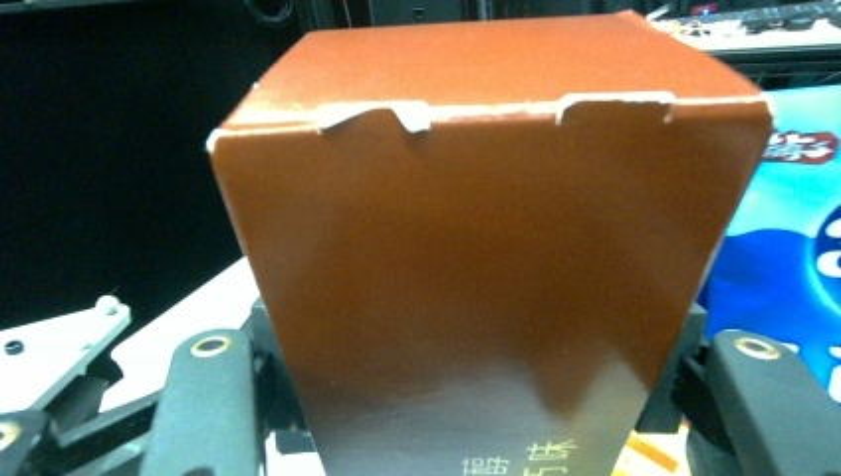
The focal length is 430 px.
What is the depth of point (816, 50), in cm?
85.7
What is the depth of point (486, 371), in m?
0.068
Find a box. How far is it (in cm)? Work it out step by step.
Position in the image: (484, 246)
Opposite edges: (250, 263), (718, 239)
Span in the image = √((718 - 250)² + (263 - 239)²) = 469 px
True span ≈ 5.8 cm
Depth = focal length × true span / span in the image = 430 × 5.8 / 469 = 5.3 cm
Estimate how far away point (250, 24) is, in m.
1.314
